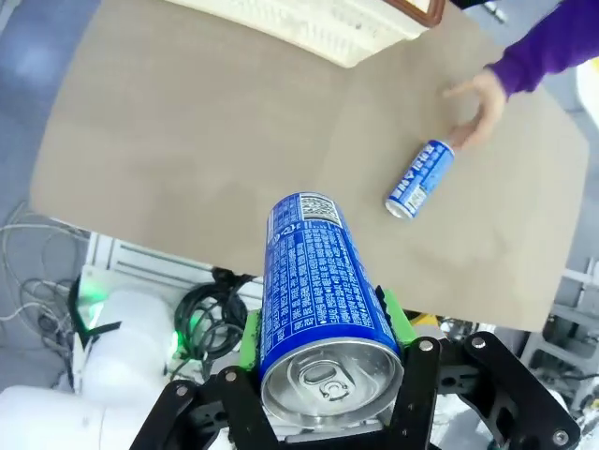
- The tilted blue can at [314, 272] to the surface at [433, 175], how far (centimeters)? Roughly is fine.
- The distance is about 43 centimeters.
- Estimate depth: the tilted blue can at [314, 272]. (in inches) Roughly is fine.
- Maybe 5 inches.
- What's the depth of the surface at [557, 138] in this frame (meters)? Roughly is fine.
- I'd say 0.66 meters.
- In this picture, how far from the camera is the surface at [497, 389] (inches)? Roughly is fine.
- 3 inches or so.
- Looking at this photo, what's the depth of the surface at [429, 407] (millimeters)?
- I'd estimate 73 millimeters.
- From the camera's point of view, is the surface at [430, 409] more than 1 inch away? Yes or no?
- Yes.
